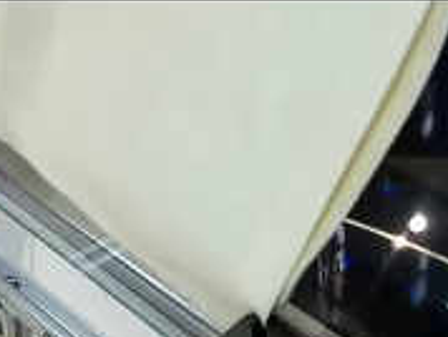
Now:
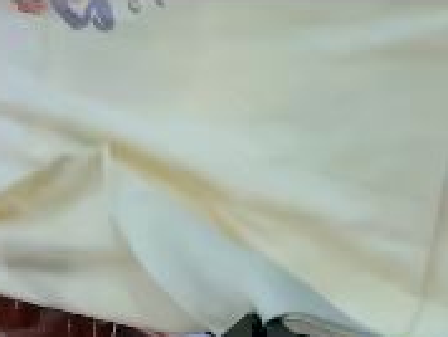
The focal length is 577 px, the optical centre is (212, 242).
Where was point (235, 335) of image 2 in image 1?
on the gripper
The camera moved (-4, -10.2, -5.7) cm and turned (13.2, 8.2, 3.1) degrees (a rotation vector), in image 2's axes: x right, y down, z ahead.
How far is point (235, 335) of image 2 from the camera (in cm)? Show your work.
In image 1: it moves with the camera, so can't triangulate
Depth: about 14.7 cm
